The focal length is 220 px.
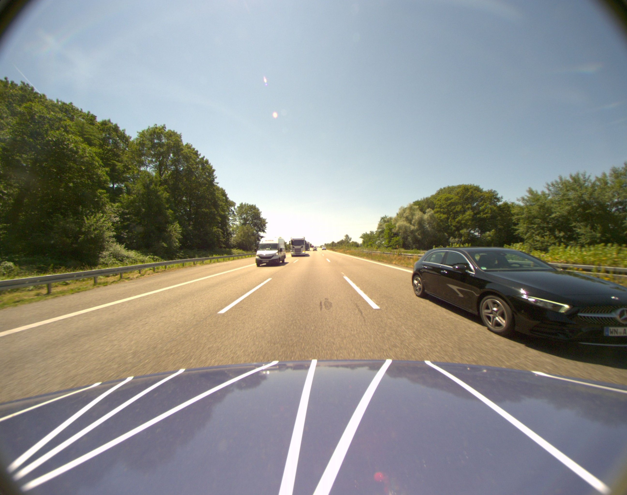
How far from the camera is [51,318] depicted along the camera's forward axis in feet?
18.9

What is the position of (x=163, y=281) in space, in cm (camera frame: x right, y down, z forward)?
(-846, 175, 1233)

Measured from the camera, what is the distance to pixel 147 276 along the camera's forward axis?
47.2 ft

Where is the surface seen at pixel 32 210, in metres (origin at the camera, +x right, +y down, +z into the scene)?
(-30.50, -4.22, 23.82)

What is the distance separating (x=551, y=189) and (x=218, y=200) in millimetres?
65286

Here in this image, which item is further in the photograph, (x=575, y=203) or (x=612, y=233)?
(x=575, y=203)

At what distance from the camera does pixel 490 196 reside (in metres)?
73.1

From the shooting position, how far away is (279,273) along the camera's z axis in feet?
46.3

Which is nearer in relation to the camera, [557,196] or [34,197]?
[34,197]

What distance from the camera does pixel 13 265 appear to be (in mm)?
16590

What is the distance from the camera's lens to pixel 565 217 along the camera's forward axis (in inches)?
1122

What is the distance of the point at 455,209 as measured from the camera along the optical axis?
248 ft

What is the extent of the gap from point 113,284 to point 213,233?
4886 centimetres

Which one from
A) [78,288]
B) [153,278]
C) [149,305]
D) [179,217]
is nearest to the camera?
[149,305]

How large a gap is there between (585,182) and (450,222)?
49391 mm

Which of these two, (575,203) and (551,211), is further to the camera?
(551,211)

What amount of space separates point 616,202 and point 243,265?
41916 millimetres

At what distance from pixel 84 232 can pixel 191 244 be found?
2469 cm

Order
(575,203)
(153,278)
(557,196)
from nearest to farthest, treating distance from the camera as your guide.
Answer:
(153,278) → (575,203) → (557,196)

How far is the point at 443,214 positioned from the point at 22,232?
92.9 metres

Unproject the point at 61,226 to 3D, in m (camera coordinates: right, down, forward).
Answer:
(-23.87, -2.23, 20.73)

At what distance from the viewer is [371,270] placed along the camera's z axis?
48.8 feet

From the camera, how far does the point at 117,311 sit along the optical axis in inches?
247
